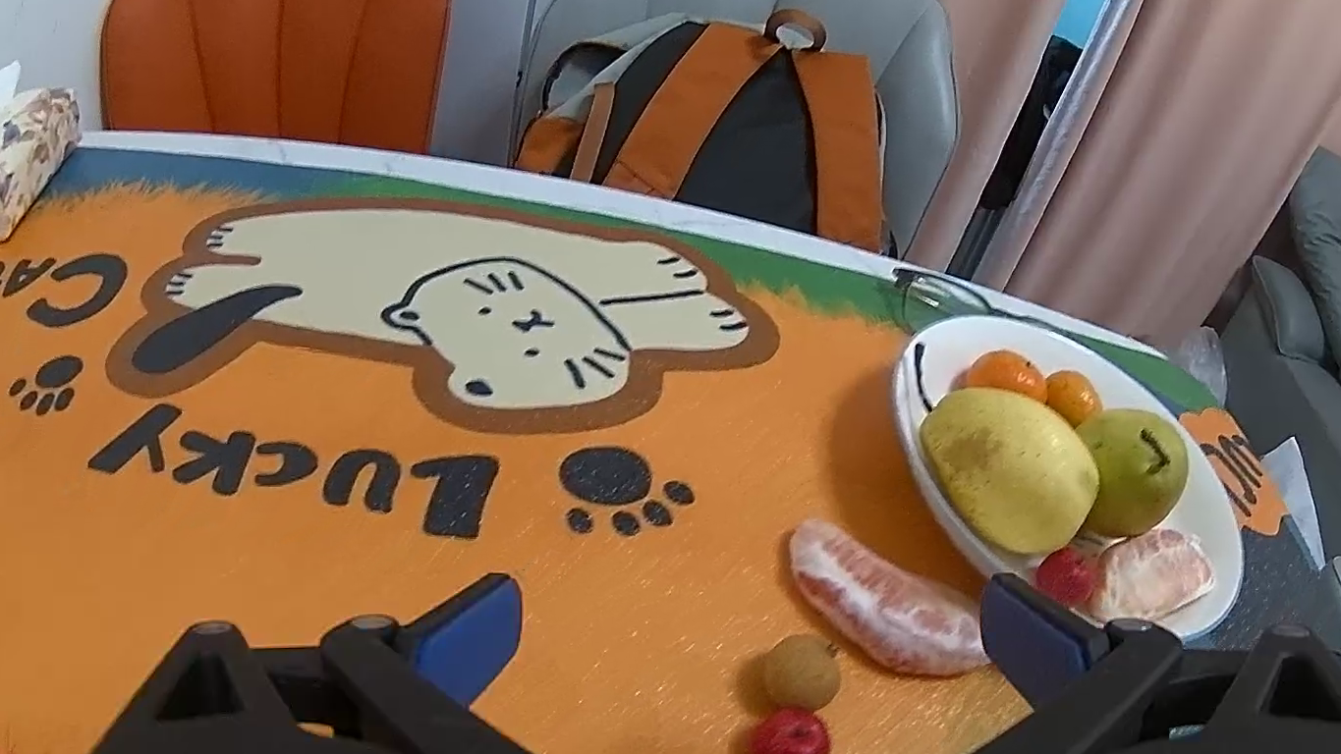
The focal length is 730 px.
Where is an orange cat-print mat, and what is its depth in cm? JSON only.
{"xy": [368, 441], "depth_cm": 26.4}
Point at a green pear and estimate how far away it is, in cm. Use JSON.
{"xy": [1135, 475], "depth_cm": 28.1}
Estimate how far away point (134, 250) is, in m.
0.294
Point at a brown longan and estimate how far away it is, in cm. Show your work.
Position in the image: (803, 672)
Endpoints: (757, 673), (840, 673)
Apparent span = 840 - 757 = 83 px
Physical span ≈ 2.7 cm
Distance = focal length * physical span / apparent span = 730 * 2.7 / 83 = 23.7 cm
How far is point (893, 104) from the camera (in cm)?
71.9
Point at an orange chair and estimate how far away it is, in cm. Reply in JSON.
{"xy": [280, 9], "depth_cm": 69.4}
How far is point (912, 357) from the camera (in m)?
0.337
